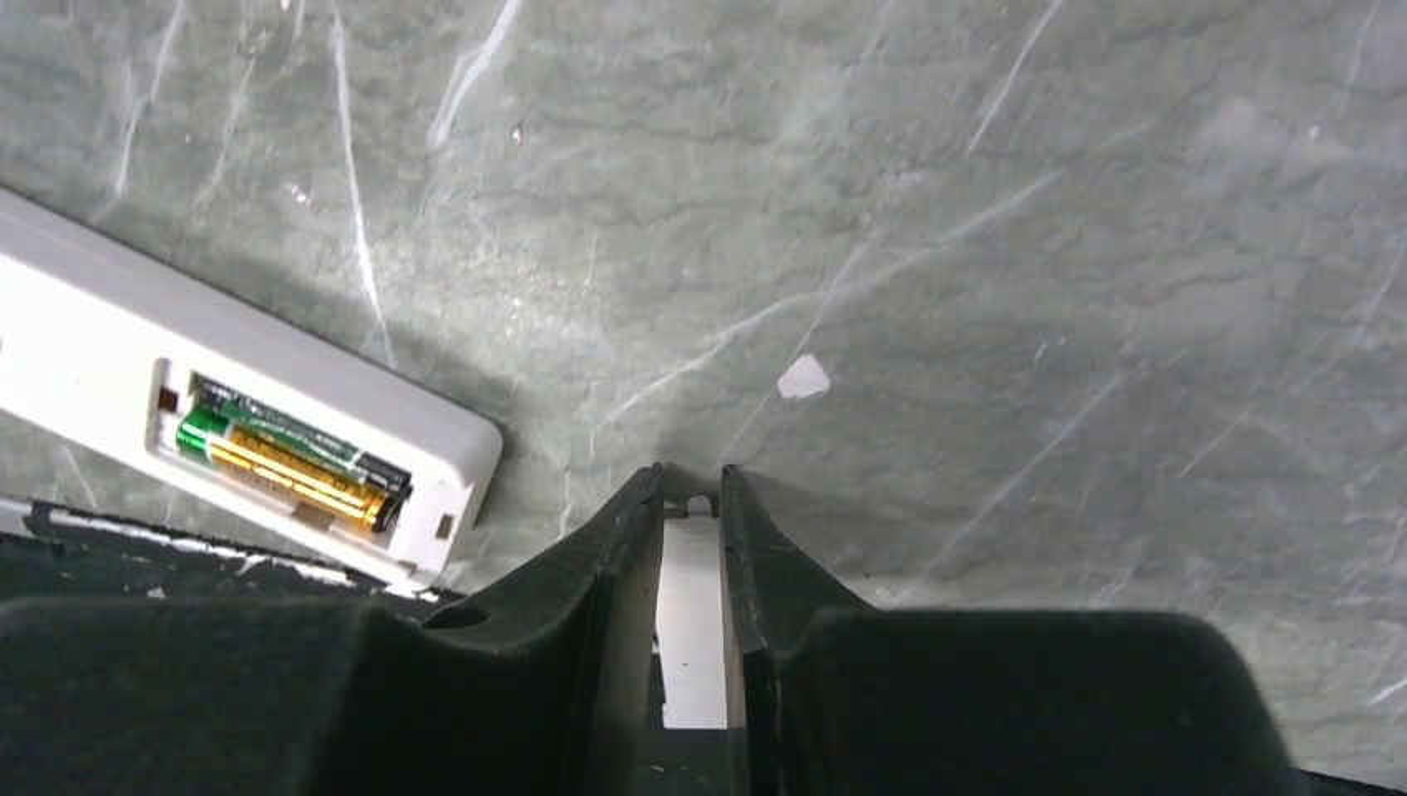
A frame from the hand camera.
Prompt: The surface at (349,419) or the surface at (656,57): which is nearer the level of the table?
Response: the surface at (656,57)

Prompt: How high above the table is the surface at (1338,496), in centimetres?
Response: 0.0 centimeters

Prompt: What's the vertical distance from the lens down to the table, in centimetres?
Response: 13.0 centimeters

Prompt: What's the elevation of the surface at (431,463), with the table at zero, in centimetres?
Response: 2.1 centimeters

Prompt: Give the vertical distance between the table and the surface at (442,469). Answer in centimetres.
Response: 2.0 centimeters

